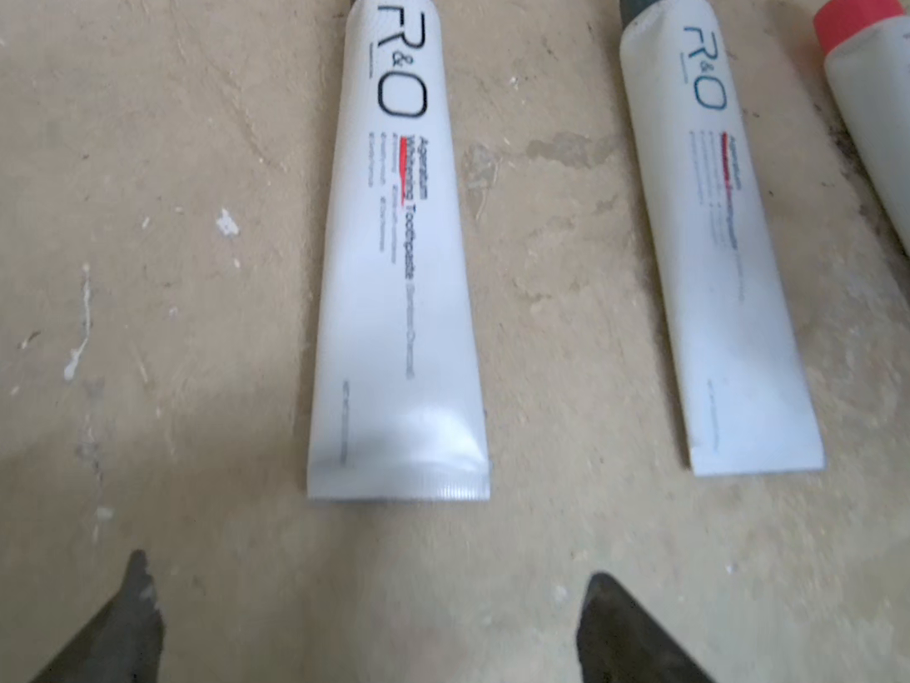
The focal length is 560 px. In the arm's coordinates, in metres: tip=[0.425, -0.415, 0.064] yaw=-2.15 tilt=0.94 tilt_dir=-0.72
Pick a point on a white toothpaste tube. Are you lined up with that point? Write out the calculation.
White toothpaste tube: pixel (397, 393)
Going straight down, the gripper lands at: (342, 602)
Gap right in the picture ≈ 0.012 m
Gap up in the picture ≈ 0.046 m
Picture right, in the arm's axes = (cos(yaw), sin(yaw)) = (cos(-2.15), sin(-2.15)) = (-0.547, -0.837)
Picture up, in the arm's axes = (-sin(yaw), cos(yaw)) = (0.837, -0.547)
Move = gap right × picture right + gap up × picture up = 0.012 × (-0.547, -0.837) + 0.046 × (0.837, -0.547) = (0.032, -0.035) m
New position = tip + move = (0.425, -0.415) + (0.032, -0.035) = (0.457, -0.450) m
Length of the move = √(0.032² + (-0.035)²) = 0.047 m
Lined up (within 0.02 m)? 0.047 ≥ 0.02, so no
